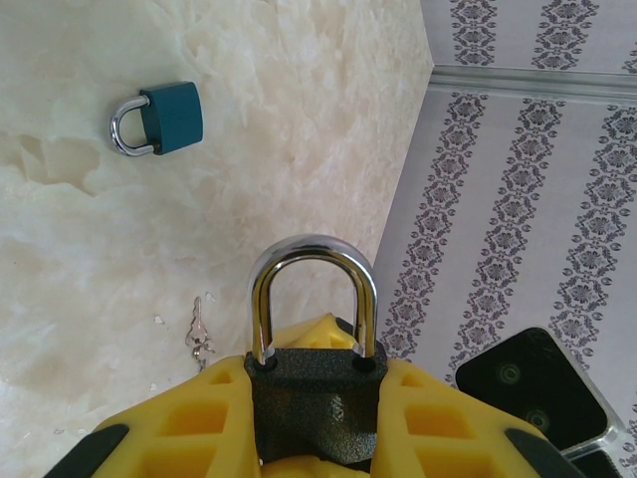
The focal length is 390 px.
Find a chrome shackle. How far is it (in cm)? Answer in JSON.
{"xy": [313, 246], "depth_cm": 8.2}
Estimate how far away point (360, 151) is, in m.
0.536
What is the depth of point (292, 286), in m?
0.455
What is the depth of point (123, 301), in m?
0.248
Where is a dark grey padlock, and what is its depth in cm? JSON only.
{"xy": [315, 395], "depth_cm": 8.2}
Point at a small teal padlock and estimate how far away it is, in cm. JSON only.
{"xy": [169, 107], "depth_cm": 22.6}
